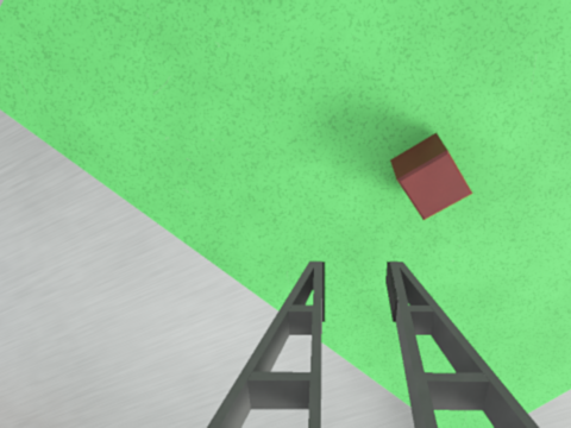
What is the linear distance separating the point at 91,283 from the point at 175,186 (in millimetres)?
95

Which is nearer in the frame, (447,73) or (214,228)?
(447,73)

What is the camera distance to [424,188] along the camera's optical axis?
0.770 ft

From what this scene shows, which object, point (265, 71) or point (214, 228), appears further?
point (214, 228)

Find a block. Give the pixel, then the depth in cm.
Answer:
(430, 176), 23.1 cm

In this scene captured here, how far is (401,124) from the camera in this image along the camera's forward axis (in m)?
0.249

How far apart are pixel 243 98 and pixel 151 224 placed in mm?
97

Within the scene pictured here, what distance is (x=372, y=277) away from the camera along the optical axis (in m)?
0.298

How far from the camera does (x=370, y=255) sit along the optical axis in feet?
0.951

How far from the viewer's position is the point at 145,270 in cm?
30.7

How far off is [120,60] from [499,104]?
0.194 meters

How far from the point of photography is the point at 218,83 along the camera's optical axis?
0.246 m

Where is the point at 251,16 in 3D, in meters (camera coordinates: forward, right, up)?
(0.229, -0.016, 0.095)

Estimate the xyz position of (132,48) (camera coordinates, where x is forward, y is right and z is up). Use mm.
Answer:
(240, -75, 82)

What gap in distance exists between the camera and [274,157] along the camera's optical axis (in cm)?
26.3

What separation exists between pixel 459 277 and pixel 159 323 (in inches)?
7.90

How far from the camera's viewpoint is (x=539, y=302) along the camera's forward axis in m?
0.299
